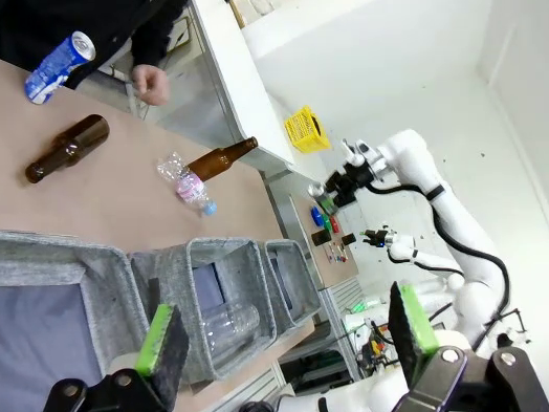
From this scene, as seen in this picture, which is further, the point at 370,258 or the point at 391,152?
the point at 370,258

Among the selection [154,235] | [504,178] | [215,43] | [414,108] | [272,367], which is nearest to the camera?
[154,235]

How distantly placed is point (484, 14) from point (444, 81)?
902 mm

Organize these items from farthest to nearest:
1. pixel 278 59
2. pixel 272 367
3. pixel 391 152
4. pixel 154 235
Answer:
pixel 278 59
pixel 272 367
pixel 391 152
pixel 154 235

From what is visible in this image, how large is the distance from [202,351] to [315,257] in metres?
1.637

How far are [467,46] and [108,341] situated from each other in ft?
10.582

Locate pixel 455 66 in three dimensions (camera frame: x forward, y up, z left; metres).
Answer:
(2.927, 1.218, -1.592)

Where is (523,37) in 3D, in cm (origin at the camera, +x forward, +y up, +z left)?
(210.6, 119.4, -177.9)

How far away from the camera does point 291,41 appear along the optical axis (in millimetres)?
2107

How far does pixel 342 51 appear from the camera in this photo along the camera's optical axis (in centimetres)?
235.5

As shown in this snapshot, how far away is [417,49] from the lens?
2.555 metres

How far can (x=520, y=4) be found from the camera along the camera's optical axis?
192.7cm

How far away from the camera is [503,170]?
2865 mm

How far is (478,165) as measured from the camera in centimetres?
297.3

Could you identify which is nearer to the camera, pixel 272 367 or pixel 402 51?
pixel 272 367

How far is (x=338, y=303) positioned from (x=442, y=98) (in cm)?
219.2

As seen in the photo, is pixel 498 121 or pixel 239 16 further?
pixel 498 121

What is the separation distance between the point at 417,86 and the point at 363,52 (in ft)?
3.061

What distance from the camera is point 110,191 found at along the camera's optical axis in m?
0.609

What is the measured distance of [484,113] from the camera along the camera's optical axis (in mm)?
2992

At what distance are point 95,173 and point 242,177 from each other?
630mm

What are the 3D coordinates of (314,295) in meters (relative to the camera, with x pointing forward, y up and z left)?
(1.124, -0.269, -0.122)

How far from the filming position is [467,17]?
89.72 inches
